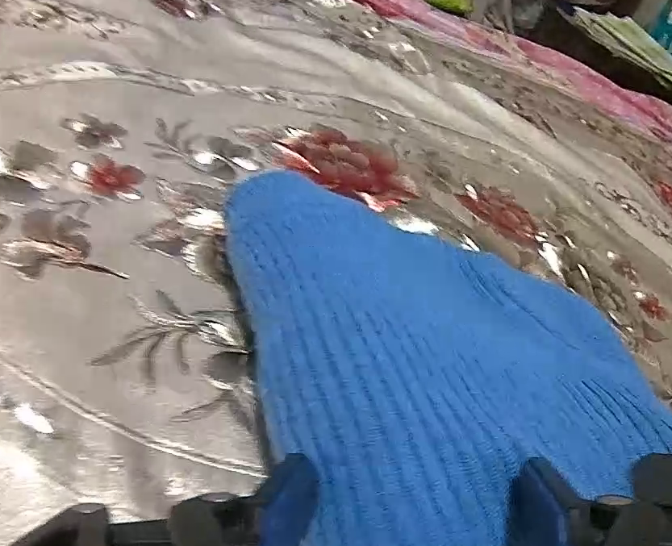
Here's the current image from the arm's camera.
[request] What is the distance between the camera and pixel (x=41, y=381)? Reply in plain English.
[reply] In camera coordinates, pixel (x=41, y=381) has a depth of 17.0 cm.
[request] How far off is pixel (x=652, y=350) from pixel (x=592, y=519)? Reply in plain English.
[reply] Going straight from pixel (x=592, y=519) to pixel (x=652, y=350) covers 28.3 cm.
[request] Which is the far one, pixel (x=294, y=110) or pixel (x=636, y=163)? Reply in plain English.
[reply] Ranking pixel (x=294, y=110) and pixel (x=636, y=163) by depth, the farther comes out as pixel (x=636, y=163).
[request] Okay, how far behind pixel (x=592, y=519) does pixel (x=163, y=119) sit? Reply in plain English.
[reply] Measured from the camera, pixel (x=163, y=119) sits behind pixel (x=592, y=519) by 23.5 cm.
